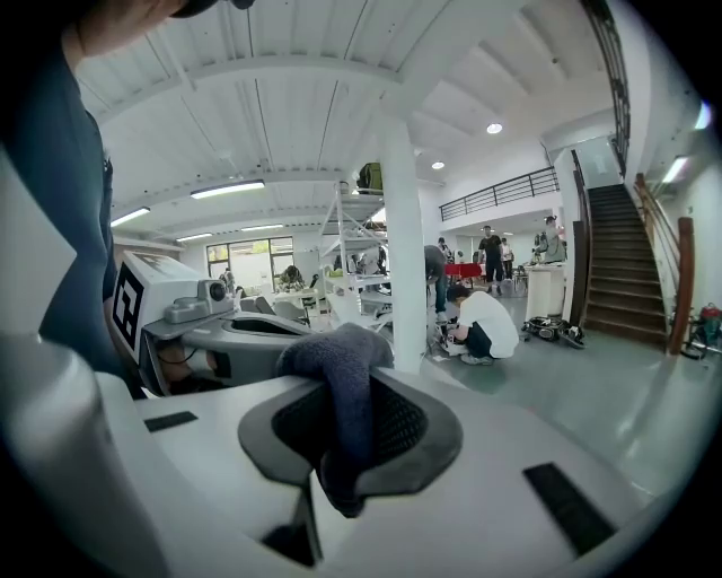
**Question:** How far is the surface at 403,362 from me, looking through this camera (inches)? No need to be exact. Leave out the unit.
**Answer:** 62

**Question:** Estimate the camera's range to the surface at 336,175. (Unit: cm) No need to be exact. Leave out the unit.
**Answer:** 264

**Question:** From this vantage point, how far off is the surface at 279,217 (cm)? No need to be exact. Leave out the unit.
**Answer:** 425

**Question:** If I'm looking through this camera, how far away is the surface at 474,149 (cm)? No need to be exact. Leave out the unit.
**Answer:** 472

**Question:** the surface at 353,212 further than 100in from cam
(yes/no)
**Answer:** no

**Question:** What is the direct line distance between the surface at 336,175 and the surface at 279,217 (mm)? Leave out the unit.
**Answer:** 2423

